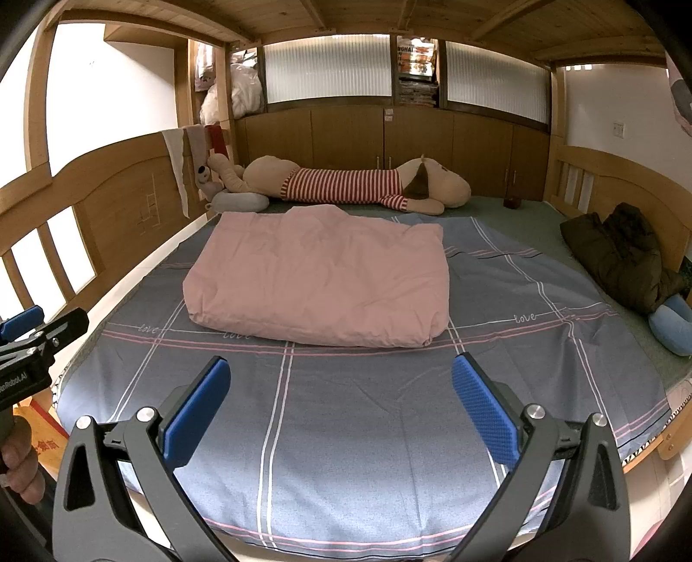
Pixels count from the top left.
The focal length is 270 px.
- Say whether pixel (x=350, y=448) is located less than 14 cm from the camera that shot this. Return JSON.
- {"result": false}
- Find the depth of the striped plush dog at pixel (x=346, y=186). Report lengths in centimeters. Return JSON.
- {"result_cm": 110.6}
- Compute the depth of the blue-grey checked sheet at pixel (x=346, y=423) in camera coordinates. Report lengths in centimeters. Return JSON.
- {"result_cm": 34.2}
